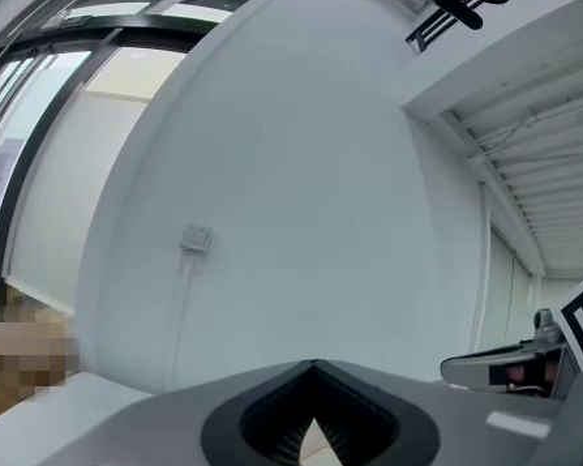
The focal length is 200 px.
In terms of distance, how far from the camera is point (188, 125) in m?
0.701

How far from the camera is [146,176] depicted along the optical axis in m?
0.625

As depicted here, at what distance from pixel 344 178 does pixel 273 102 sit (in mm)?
465

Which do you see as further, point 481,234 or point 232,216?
point 481,234

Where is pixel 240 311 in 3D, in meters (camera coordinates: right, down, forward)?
(-0.179, 0.263, 0.634)

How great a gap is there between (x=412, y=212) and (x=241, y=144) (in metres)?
0.906

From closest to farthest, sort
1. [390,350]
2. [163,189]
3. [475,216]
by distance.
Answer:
[163,189] < [390,350] < [475,216]

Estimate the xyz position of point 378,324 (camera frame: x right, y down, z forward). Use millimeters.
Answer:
(398, 413, 779)

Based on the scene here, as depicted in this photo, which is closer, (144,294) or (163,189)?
(144,294)

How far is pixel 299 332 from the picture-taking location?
2.206 ft

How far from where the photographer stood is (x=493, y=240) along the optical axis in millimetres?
1784

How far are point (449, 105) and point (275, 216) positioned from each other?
4.490 ft

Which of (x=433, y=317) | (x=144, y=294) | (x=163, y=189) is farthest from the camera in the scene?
(x=433, y=317)

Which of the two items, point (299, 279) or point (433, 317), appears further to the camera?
point (433, 317)

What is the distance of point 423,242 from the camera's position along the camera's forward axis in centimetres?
96.6

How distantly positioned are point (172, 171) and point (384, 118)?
3.695ft

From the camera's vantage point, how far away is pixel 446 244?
1.051 meters

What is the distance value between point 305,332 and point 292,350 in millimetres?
85

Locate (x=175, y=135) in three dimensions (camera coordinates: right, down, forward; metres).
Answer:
(-0.436, -0.376, 0.681)

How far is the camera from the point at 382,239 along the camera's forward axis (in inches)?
34.15

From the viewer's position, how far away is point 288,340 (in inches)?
25.81

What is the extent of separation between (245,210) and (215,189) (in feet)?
0.424

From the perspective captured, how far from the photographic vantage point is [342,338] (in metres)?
0.715
